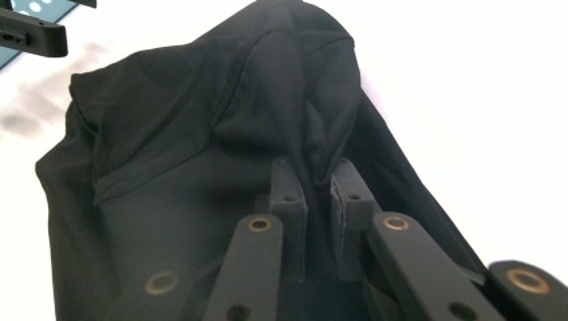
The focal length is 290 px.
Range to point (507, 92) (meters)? 0.150 m
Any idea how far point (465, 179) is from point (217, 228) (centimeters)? 12.0 cm
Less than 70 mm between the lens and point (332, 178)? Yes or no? no
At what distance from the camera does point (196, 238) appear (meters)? 0.138 m
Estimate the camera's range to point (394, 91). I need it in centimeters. 16.9 cm
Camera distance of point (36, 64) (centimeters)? 30.9 cm
